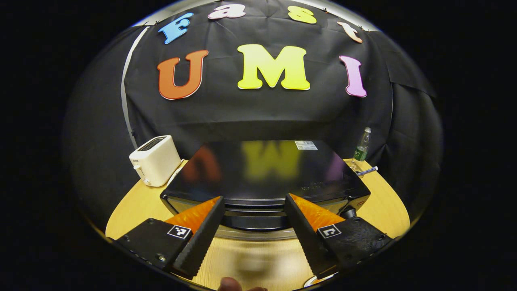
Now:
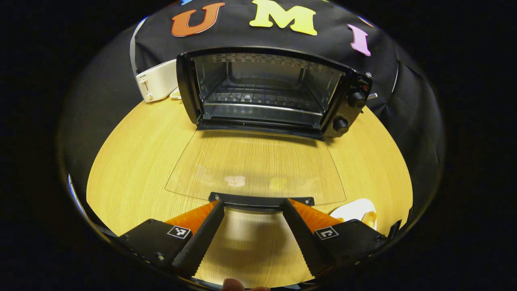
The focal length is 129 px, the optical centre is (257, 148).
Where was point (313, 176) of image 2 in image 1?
hidden
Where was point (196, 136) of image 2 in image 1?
hidden
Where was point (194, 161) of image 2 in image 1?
hidden
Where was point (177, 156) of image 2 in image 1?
hidden
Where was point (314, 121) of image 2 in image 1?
hidden
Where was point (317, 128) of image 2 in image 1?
hidden
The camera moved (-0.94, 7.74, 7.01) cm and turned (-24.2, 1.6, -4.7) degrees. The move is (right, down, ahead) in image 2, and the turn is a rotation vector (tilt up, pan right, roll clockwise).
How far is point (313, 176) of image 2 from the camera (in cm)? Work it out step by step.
In image 1: hidden, so can't triangulate
Depth ≈ 19.9 cm
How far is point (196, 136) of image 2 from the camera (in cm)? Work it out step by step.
In image 1: hidden, so can't triangulate
Depth ≈ 24.3 cm
